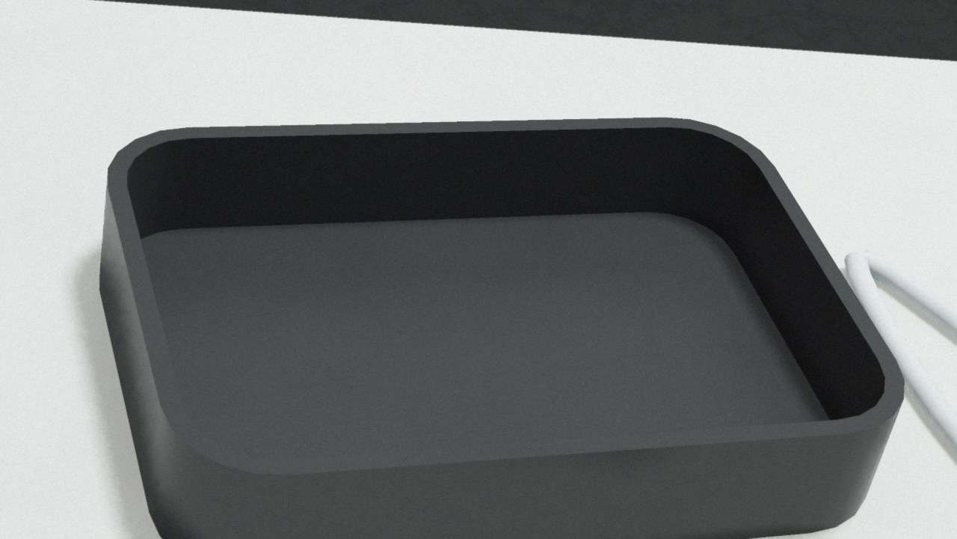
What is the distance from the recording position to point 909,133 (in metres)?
0.560

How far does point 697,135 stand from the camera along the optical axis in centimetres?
49.4

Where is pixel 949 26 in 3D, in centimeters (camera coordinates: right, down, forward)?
(50.4, -26.0, 230.0)

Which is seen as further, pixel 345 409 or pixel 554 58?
pixel 554 58

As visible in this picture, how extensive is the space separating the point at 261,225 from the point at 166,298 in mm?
34

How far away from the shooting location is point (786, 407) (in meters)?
0.459

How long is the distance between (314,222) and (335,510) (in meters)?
0.106

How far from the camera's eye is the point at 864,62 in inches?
23.04

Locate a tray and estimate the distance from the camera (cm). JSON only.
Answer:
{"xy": [484, 335], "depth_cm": 46.1}

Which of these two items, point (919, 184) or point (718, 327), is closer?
point (718, 327)

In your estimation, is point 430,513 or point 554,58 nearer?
point 430,513

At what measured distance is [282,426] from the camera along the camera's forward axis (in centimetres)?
42.8

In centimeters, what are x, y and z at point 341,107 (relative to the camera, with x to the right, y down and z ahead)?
(-3.4, -4.0, 52.5)

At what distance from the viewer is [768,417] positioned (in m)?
0.456

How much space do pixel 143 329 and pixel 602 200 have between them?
13.5 cm

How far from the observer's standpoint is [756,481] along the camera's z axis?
41.9 centimetres

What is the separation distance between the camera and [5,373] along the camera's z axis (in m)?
0.431

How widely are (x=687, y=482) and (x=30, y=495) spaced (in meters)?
0.125
